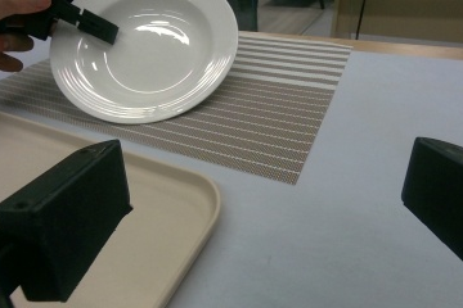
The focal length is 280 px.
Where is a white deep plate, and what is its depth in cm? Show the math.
Pixel: (134, 81)
Edges: (52, 61), (232, 61)
Size in the image = 232 - 52 = 180 px
Real size ≈ 19.7 cm
Depth = focal length * real size / size in the image = 280 * 19.7 / 180 = 30.6 cm
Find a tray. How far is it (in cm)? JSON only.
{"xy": [145, 258], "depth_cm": 17.3}
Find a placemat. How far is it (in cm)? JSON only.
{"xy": [248, 131], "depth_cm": 26.6}
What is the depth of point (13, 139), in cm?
27.9
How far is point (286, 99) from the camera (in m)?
0.306
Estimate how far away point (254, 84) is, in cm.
33.8
